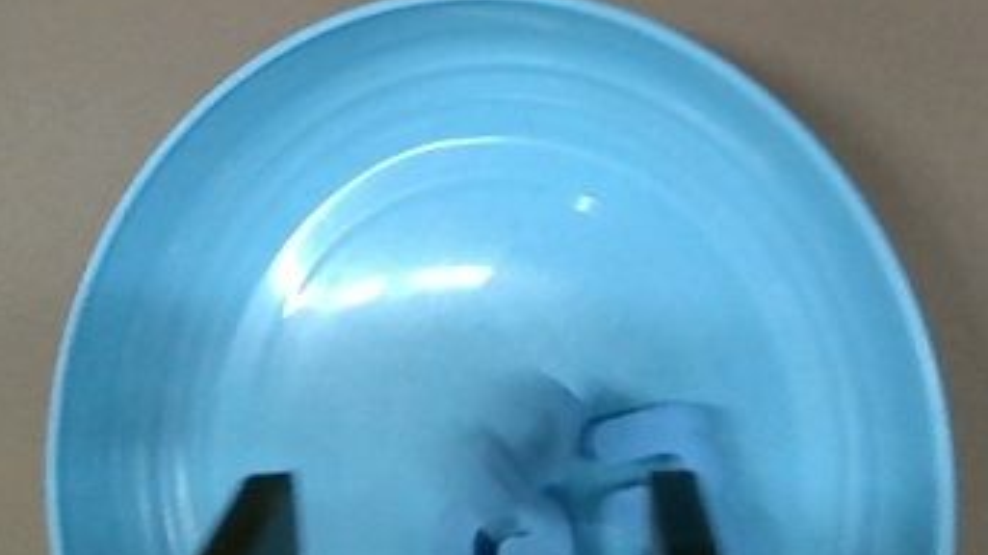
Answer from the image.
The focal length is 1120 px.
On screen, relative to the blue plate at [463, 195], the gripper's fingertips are lower.
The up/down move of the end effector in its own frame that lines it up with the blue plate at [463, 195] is 3 centimeters up.
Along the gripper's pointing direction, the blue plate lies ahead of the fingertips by 10 centimeters.
